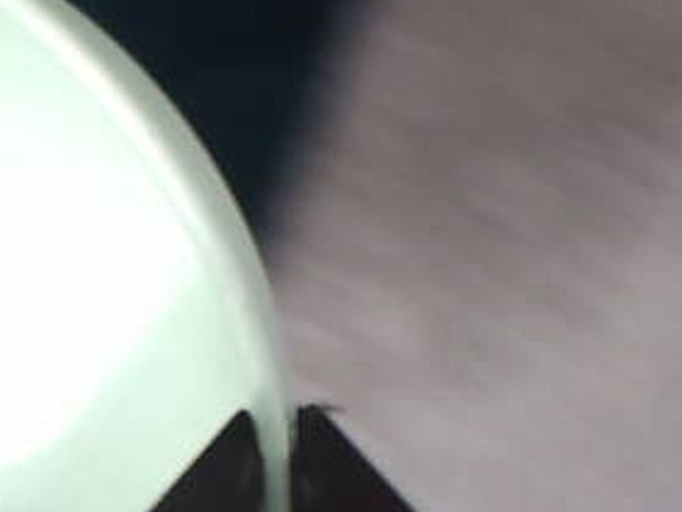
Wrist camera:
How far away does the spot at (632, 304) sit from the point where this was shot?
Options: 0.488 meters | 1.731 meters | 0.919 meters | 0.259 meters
0.259 meters
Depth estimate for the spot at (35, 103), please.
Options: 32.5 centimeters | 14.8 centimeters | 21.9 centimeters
14.8 centimeters
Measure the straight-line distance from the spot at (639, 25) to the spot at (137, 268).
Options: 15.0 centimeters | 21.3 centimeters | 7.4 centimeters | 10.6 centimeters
15.0 centimeters
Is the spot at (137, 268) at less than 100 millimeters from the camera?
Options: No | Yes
No
